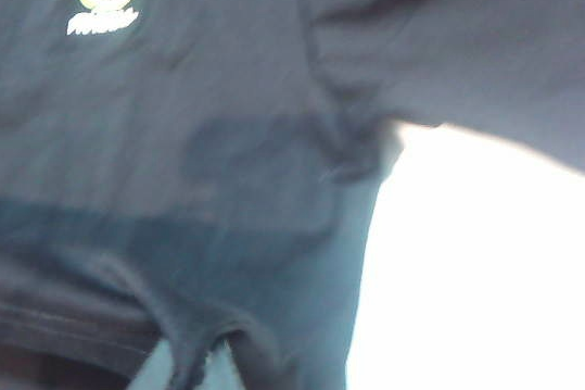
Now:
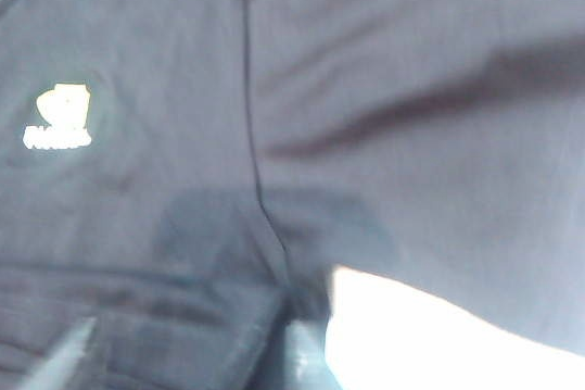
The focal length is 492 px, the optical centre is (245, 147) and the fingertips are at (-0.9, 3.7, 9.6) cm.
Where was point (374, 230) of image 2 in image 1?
[440, 86]
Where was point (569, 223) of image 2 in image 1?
out of view
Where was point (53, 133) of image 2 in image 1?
[99, 17]
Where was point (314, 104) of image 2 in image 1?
out of view
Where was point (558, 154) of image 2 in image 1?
out of view
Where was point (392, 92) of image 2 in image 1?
out of view
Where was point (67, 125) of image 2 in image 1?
[112, 9]
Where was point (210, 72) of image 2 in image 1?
out of view
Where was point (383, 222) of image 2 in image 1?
[451, 78]
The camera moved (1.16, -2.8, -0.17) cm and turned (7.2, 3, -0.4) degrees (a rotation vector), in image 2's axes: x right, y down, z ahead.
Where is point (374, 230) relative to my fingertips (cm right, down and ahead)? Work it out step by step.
Same point in image 1: (440, 86)
Lens distortion: small
Without the rotation = (440, 86) rotated by (-7.2, -3, 0.4) degrees = (410, 150)
Parallax in y = 150 - 230 = -80 px
Pixels from centre = 150 - 147 = 3 px
Depth = (focal length · move down - pixels from centre · move ahead) / parallax = (492 · (-2.8) - 3 · (-0.17)) / (-80) = (-1377.6 - (-0.51)) / (-80) = -1377.09 / (-80) = 17.2 cm
Right of the camera = (x - centre x) · depth / focal length = (374 - 245) · 17.2 / 492 = 4.5 cm
Down from the camera = (y - centre y) · depth / focal length = (230 - 147) · 17.2 / 492 = 2.9 cm
From the fingertips = (right, down, depth) - fingertips = (4.5, 2.9, 17.2) - (-0.9, 3.7, 9.6) = (5.4, -0.8, 7.6) cm
Between the fingers? no
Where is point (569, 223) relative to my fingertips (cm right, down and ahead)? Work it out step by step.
Same point in image 1: out of view, so can't triangulate
Estimated depth ≈ 15.4 cm
Right of the camera = (x - centre x) · depth / focal length = (569 - 245) · 15.4 / 492 = 10.1 cm
Down from the camera = (y - centre y) · depth / focal length = (223 - 147) · 15.4 / 492 = 2.4 cm
From the fingertips = (right, down, depth) - fingertips = (10.1, 2.4, 15.4) - (-0.9, 3.7, 9.6) = (11.0, -1.3, 5.8) cm
Between the fingers? no
